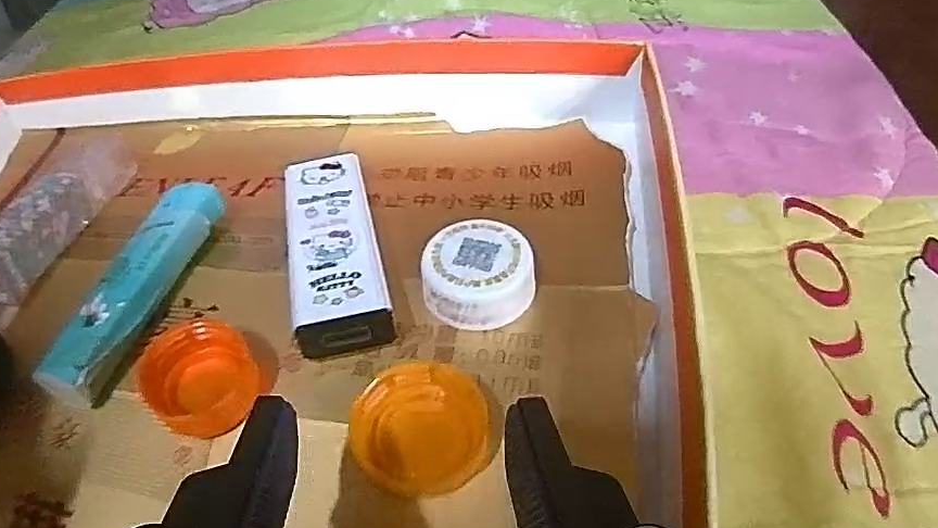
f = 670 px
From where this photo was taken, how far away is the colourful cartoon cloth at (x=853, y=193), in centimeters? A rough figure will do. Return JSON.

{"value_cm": 20}

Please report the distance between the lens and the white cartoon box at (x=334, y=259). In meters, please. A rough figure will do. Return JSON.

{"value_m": 0.18}

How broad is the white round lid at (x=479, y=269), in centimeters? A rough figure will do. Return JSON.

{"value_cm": 3}

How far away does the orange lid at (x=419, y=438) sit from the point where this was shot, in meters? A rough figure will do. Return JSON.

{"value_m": 0.14}

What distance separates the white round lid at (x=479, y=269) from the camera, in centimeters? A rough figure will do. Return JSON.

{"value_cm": 17}

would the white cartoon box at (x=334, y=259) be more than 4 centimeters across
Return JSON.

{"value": false}

